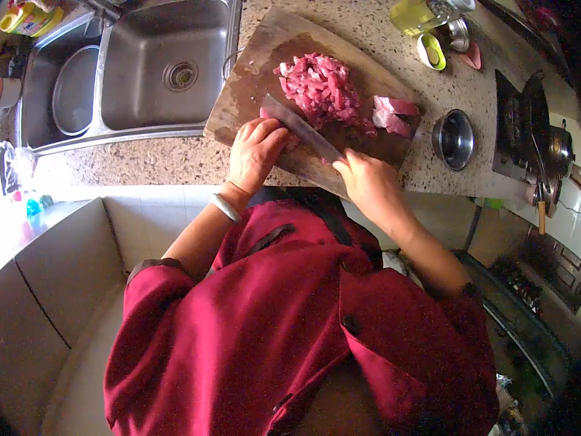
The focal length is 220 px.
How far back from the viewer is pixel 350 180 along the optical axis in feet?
0.97

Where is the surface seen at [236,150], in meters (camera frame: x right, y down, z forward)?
(-0.087, -0.108, 0.341)

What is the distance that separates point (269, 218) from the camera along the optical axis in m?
0.41

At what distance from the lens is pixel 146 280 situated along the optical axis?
239 millimetres

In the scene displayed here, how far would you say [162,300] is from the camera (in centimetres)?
19.4

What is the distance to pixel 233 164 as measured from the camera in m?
0.35

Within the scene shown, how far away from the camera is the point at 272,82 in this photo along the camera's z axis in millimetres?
327

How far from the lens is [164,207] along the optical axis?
1207 mm

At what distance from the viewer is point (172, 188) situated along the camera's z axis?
1117 millimetres

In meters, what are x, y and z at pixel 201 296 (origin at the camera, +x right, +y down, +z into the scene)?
(-0.087, 0.079, 0.199)

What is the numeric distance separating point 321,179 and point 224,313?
29.9cm

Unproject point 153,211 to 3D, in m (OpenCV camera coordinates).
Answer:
(-0.845, -0.030, 1.201)

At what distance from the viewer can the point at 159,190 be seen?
1.09 meters
